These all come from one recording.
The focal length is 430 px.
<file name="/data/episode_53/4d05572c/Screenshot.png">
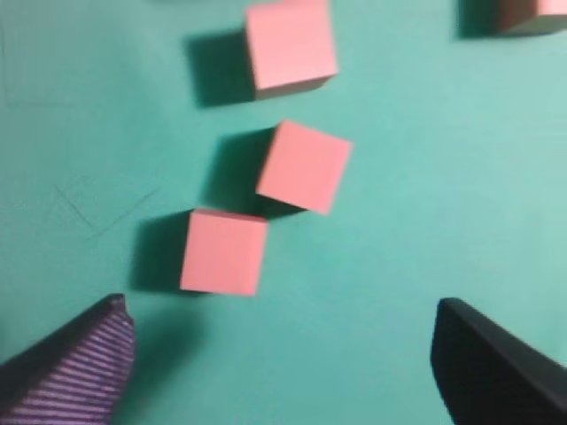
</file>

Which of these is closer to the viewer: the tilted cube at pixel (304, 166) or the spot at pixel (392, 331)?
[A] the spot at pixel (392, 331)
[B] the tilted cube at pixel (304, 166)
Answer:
B
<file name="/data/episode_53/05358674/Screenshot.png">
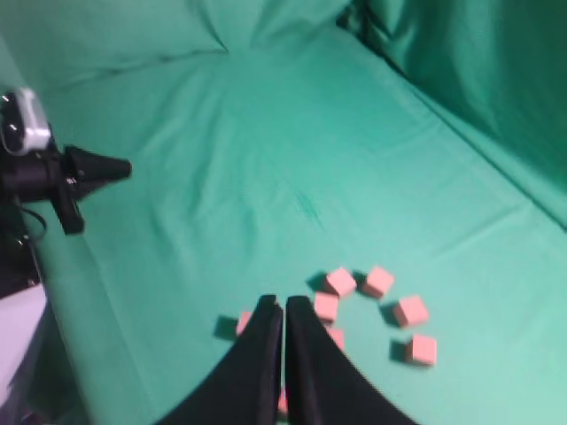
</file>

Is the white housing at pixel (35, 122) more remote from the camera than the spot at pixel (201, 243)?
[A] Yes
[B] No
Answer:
B
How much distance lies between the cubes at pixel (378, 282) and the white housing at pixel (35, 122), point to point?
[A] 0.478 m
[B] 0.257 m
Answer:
A
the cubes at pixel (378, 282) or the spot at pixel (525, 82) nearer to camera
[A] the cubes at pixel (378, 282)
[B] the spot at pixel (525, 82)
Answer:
A
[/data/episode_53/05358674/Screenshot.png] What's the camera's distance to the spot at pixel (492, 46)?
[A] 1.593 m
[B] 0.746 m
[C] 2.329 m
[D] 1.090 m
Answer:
B
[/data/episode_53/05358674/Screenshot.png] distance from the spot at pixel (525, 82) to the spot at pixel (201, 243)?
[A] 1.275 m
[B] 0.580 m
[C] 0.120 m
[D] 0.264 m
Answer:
B
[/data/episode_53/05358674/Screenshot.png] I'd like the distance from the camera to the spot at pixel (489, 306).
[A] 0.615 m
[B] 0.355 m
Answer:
A
